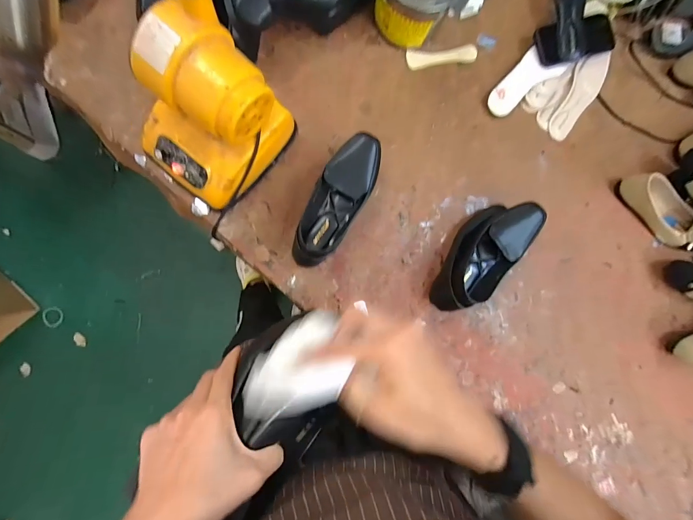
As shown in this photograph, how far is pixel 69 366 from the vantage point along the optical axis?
1194 millimetres

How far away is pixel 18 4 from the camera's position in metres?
0.239

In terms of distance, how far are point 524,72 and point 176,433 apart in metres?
0.809

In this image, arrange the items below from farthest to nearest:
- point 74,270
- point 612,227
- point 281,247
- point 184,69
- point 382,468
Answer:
1. point 74,270
2. point 612,227
3. point 281,247
4. point 184,69
5. point 382,468

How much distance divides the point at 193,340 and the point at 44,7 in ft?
3.847

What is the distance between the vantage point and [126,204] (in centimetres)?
120.3

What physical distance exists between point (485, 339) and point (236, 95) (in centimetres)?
59.5

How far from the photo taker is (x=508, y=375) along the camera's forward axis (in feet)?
2.133

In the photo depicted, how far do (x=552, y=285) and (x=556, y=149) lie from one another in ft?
0.918

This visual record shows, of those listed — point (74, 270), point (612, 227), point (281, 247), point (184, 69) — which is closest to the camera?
point (184, 69)

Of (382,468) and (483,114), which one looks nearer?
(382,468)

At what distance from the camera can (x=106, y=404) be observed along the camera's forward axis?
1242mm

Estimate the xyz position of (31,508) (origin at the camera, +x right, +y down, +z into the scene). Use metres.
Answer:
(-1.175, 0.929, 1.232)

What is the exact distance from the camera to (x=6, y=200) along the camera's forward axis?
1.192m

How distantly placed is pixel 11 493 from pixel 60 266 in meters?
0.876

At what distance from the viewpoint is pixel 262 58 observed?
60.9cm

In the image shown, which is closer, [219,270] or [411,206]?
[411,206]

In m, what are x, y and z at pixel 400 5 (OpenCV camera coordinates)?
(0.094, -0.437, 0.567)

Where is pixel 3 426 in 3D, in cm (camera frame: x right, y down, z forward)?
(-124.9, 60.8, 120.3)

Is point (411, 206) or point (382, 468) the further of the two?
point (411, 206)

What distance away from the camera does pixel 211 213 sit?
58.5 cm

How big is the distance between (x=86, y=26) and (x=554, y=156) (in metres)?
0.901

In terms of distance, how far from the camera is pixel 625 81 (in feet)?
2.447
